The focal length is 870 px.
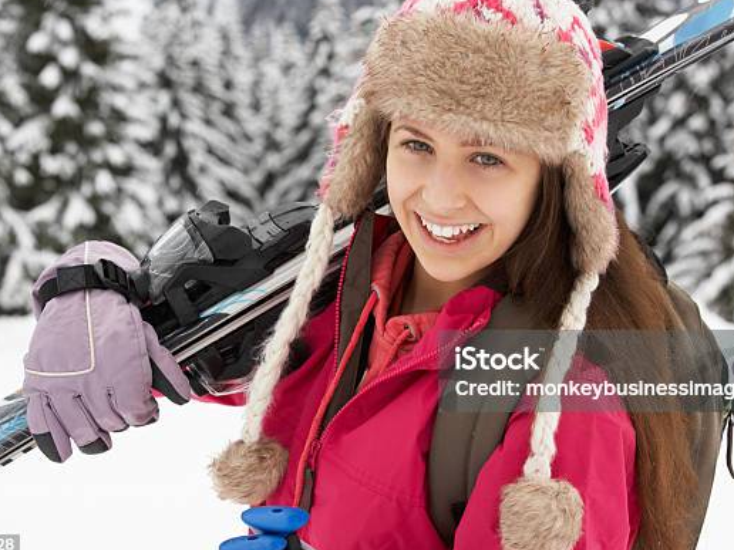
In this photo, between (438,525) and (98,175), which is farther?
(98,175)

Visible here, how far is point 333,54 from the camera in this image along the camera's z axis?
2136 cm

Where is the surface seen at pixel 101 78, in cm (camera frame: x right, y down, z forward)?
(-479, -355, 1564)

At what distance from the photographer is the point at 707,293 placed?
53.1ft

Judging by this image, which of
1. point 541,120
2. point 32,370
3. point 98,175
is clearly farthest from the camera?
point 98,175

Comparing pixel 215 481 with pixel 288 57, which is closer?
pixel 215 481

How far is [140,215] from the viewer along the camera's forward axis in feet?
52.9

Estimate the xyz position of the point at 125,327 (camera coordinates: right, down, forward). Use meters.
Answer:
(-0.59, 0.13, 2.12)

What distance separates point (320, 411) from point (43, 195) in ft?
47.7

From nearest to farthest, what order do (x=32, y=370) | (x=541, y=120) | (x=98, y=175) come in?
(x=541, y=120) → (x=32, y=370) → (x=98, y=175)

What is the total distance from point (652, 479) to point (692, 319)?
546 millimetres

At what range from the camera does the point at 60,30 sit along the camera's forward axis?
1510cm

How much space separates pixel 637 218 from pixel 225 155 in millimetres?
9849

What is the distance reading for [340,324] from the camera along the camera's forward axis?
6.74 ft

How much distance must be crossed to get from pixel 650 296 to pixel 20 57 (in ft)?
50.9

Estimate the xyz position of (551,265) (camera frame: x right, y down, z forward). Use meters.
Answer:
(0.40, -0.02, 1.89)

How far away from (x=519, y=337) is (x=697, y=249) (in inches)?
627

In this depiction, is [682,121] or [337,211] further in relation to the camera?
[682,121]

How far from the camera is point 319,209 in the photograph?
2237mm

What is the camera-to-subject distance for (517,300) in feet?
6.17

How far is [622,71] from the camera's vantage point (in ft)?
7.65

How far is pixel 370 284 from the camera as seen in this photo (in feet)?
6.84

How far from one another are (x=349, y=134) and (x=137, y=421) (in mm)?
897
